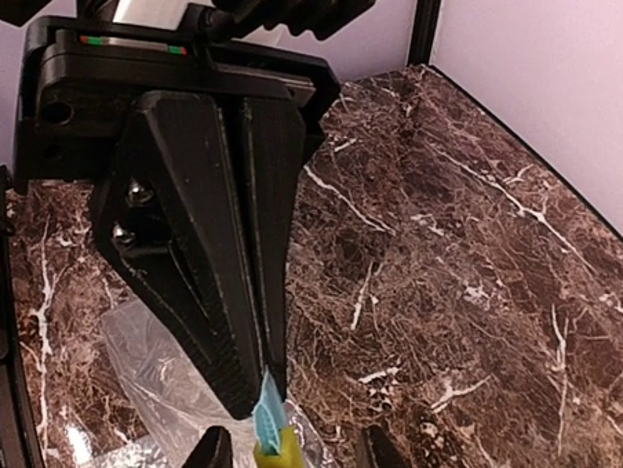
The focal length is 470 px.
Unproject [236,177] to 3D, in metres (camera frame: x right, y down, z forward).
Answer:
(-0.019, -0.015, 0.121)

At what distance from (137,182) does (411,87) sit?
68.0 centimetres

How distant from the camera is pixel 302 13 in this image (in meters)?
0.092

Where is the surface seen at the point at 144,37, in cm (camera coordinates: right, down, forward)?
(-4.4, -5.1, 11.2)

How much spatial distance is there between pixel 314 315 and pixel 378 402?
0.107 m

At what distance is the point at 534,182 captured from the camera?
23.60 inches

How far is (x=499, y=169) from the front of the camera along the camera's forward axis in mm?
613

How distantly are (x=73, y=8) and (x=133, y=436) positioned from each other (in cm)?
47.9

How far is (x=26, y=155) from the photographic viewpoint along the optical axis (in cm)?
11.7

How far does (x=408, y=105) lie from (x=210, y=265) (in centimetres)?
64.5

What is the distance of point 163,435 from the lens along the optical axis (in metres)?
0.373

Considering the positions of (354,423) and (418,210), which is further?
(418,210)

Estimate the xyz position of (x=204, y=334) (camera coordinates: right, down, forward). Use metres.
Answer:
(-0.028, 0.027, 0.122)

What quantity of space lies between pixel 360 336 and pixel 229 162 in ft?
1.192

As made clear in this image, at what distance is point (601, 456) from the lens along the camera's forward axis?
14.50 inches

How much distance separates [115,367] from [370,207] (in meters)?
0.333

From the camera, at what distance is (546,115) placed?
61.8 centimetres

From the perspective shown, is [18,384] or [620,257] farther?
[620,257]

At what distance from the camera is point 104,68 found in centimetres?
9.9

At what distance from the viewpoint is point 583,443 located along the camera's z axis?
377 mm

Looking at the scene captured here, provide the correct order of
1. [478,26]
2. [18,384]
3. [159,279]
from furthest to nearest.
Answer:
1. [478,26]
2. [18,384]
3. [159,279]

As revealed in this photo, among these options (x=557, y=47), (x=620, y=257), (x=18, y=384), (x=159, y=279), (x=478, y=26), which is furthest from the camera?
(x=478, y=26)

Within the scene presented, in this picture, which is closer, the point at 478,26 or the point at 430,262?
the point at 430,262
